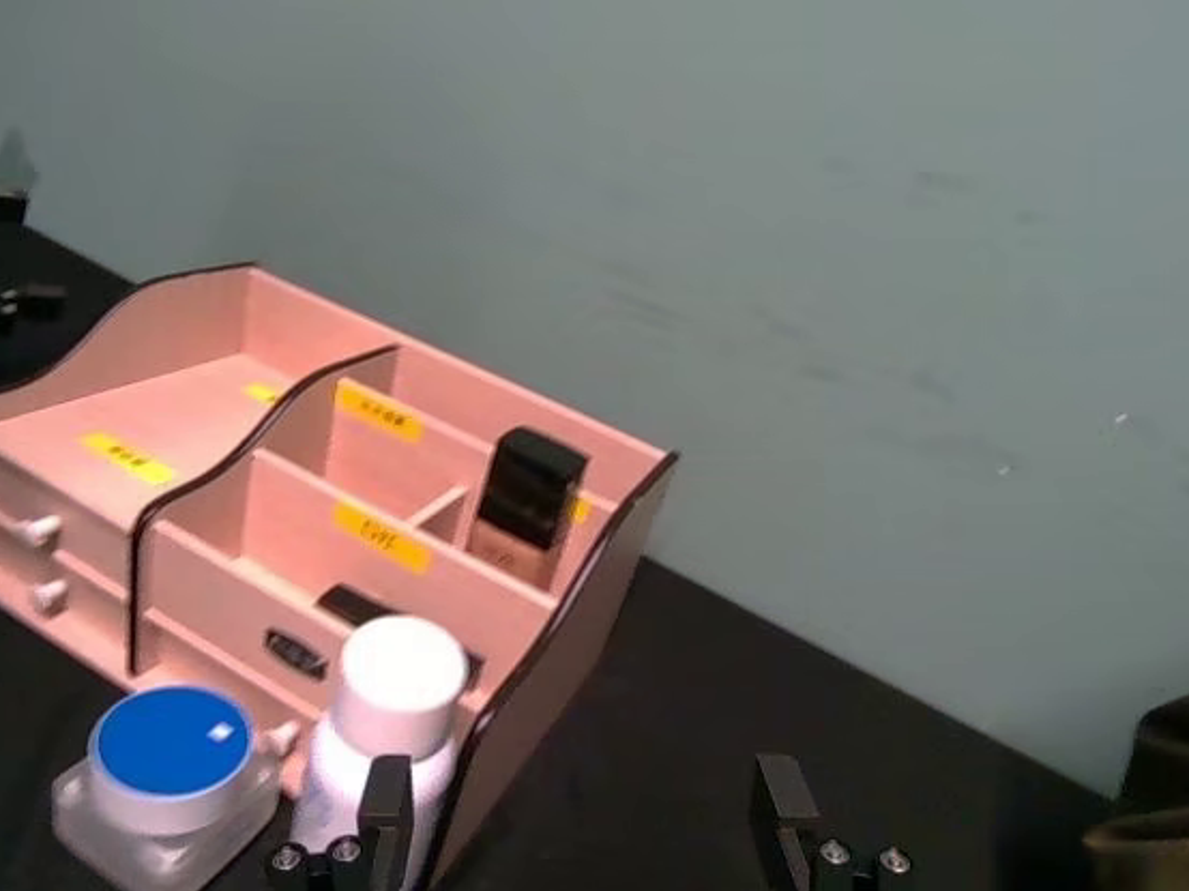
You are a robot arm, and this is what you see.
**Question:** Work out how far the white bottle at [404, 666] is from the camera's viewpoint.
**Answer:** Roughly 23.3 cm

**Question:** How wide does the hand have to open to take the black cap?
**Answer:** Roughly 3.9 cm

**Question:** Estimate the true distance between the white bottle at [404, 666] and the black cloth at [619, 846].
**Answer:** Roughly 19.6 cm

